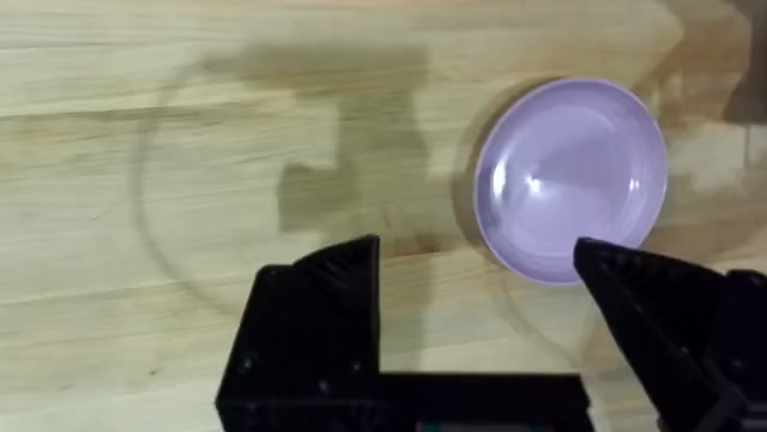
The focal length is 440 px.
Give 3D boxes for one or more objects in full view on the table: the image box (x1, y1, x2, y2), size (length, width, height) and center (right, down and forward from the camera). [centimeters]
light purple bowl: [473, 79, 668, 284]; [17.4, 16.4, 1.9]; [16.1, -3.2, 38.2] cm

